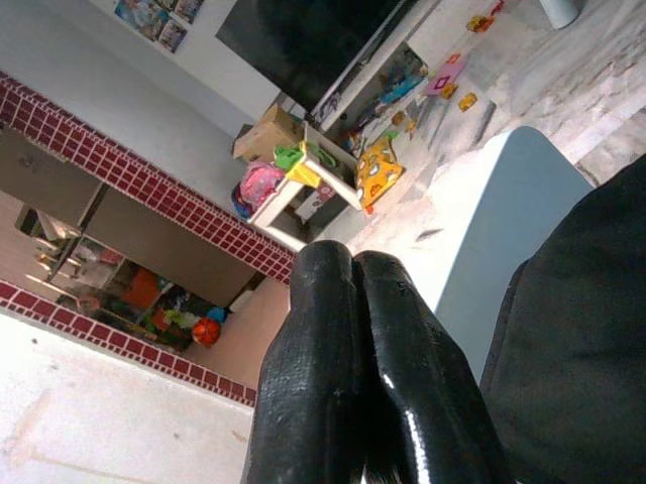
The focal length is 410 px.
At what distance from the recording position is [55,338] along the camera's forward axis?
41.77 inches

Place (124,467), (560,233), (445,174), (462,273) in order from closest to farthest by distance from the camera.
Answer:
(560,233)
(462,273)
(124,467)
(445,174)

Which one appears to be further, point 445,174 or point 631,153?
point 445,174

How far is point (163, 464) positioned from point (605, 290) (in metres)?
1.102

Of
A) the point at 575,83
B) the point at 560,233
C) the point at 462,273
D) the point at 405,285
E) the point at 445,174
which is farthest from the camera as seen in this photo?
the point at 445,174

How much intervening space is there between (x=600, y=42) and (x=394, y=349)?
155.0cm

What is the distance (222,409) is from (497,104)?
4.576 feet

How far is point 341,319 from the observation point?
0.066m

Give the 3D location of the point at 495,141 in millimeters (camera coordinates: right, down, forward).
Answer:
(149, -87, 364)

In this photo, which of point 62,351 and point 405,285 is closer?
point 405,285

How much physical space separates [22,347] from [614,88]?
1.670 m

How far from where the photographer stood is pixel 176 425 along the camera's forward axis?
1086 millimetres

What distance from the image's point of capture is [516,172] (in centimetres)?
35.5

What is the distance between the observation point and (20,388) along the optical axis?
942 millimetres

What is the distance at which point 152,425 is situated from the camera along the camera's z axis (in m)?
1.051

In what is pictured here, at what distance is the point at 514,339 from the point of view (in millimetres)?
213

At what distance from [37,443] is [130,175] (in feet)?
3.808

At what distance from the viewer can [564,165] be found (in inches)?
14.78

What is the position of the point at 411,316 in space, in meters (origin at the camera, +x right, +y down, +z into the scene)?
(0.014, 0.012, 0.067)

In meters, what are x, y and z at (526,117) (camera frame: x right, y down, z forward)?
(0.650, -0.401, 1.339)

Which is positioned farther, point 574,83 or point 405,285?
point 574,83

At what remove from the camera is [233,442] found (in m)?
1.146

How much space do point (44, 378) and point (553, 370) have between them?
44.99 inches
